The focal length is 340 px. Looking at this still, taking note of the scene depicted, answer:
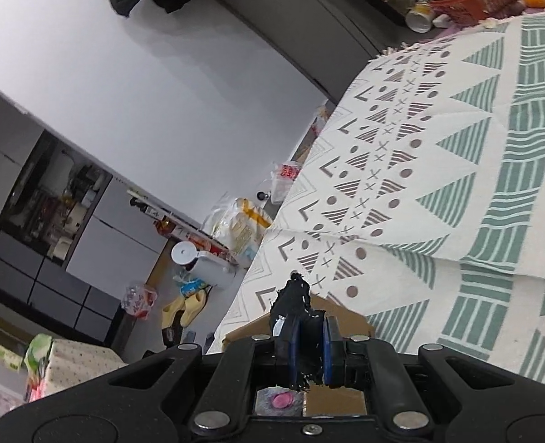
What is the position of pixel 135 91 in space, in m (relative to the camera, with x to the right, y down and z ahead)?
(-0.567, -0.529, 1.238)

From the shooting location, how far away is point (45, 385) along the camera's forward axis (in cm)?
57.4

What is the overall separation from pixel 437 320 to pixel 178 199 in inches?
49.21

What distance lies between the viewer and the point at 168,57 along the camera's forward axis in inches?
50.34

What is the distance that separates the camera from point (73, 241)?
2181 mm

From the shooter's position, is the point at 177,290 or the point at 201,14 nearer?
the point at 201,14

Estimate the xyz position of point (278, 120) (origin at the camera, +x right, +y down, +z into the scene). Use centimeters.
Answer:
(2.3, -47.4, 154.8)

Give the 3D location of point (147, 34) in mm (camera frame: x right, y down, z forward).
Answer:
(-547, -789, 1213)

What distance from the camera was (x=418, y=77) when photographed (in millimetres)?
463

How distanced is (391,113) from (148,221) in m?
2.259

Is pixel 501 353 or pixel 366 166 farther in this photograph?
pixel 366 166

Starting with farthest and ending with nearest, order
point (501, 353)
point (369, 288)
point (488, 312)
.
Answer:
1. point (369, 288)
2. point (488, 312)
3. point (501, 353)

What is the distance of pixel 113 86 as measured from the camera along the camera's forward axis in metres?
1.191

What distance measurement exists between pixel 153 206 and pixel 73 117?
0.614m

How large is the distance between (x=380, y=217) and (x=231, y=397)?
0.364 m

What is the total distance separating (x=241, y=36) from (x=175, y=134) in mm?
563

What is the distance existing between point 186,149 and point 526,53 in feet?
4.148

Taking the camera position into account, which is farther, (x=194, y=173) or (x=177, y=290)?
(x=177, y=290)

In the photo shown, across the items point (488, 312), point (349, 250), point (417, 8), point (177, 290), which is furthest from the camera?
point (177, 290)

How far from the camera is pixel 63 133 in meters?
1.125

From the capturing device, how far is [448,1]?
1.343ft

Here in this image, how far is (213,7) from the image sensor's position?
1.329 meters

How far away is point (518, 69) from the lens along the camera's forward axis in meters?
0.305
